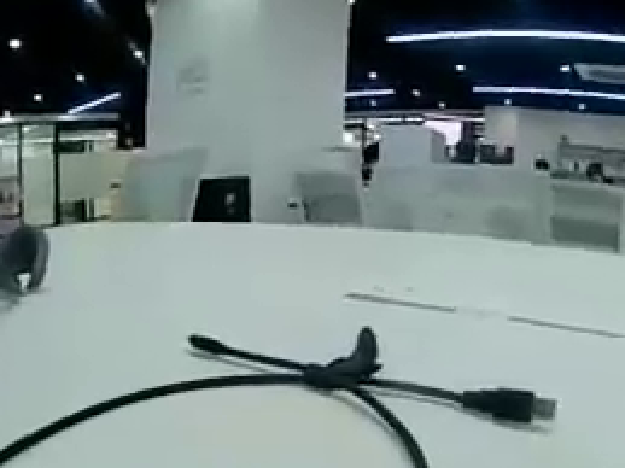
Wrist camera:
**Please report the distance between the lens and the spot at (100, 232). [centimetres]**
From where the picture was taken, the spot at (100, 232) is about 132.4 centimetres away.

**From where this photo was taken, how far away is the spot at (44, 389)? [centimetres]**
The spot at (44, 389) is at a depth of 29.8 centimetres.

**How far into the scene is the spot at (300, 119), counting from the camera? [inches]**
The spot at (300, 119) lies at roughly 128.2 inches from the camera.

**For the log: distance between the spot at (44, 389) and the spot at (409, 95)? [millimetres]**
Taking depth into account, the spot at (44, 389) and the spot at (409, 95) are 6000 millimetres apart.

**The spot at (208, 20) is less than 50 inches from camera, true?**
no

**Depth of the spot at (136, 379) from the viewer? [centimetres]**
Measured from the camera, the spot at (136, 379) is 31.2 centimetres away.

